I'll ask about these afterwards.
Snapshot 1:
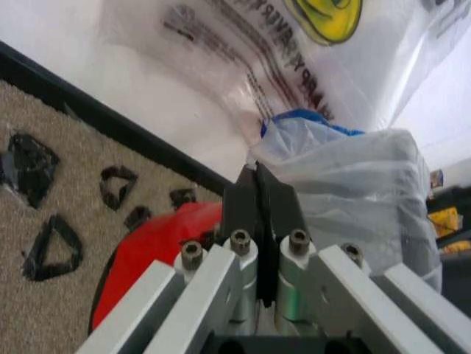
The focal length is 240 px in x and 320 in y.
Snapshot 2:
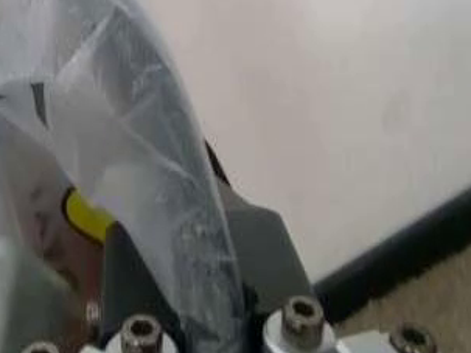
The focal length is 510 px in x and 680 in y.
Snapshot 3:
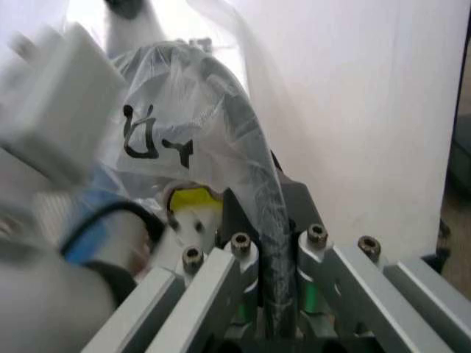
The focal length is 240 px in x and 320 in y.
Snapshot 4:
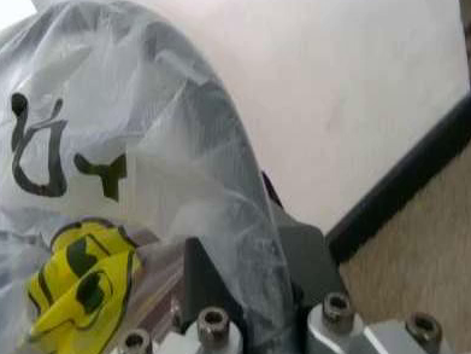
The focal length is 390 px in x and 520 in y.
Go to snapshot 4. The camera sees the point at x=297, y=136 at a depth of 44.6 centimeters.
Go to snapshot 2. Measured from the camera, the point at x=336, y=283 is 53.5 centimeters away.
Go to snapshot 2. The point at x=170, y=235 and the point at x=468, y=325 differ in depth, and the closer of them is the point at x=170, y=235.
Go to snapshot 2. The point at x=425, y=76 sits 49.3 centimeters from the camera.
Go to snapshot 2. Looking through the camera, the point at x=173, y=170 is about 10.0 centimeters away.
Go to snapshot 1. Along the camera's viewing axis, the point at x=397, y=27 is 23.5 centimeters out.
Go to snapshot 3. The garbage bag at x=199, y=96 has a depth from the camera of 11.6 centimeters.
